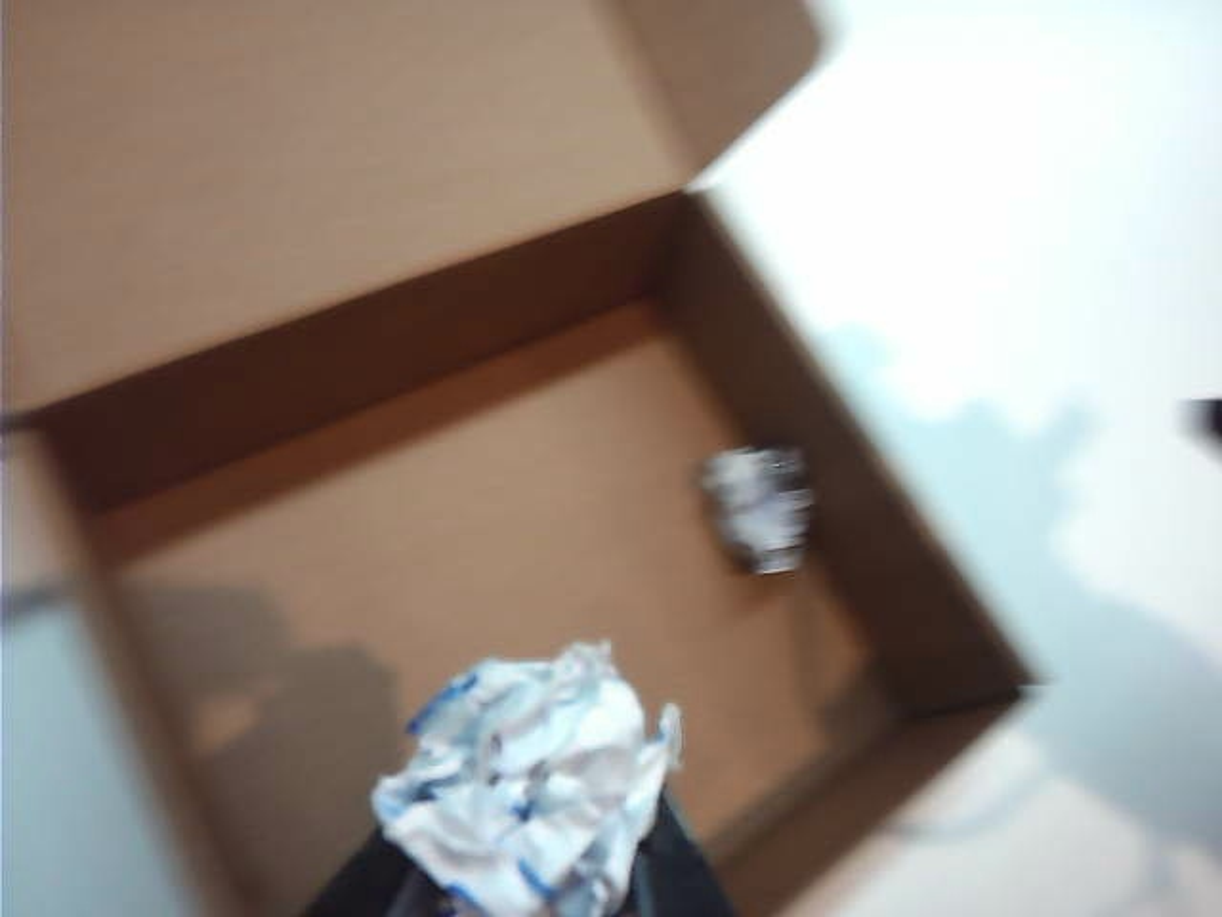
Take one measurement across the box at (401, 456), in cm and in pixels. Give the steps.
True size ≈ 22.8 cm
Edges: (54, 456), (875, 456)
Size in the image = 875 - 54 = 821 px
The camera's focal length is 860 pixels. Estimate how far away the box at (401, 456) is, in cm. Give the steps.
Depth = focal length × true size / size in the image = 860 × 22.8 / 821 = 23.9 cm
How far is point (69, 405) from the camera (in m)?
0.20
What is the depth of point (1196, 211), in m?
0.44
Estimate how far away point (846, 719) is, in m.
0.29
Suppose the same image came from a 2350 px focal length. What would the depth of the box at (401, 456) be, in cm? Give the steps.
Depth = focal length × true size / size in the image = 2350 × 22.8 / 821 = 65.3 cm
